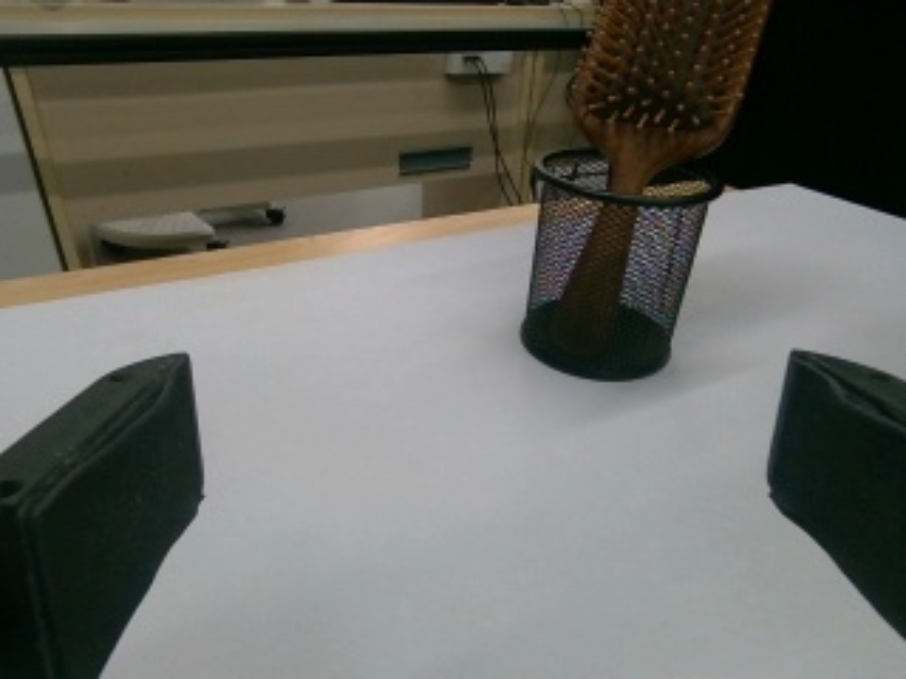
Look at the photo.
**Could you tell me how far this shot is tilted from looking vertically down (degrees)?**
60°

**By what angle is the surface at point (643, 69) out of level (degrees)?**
71°

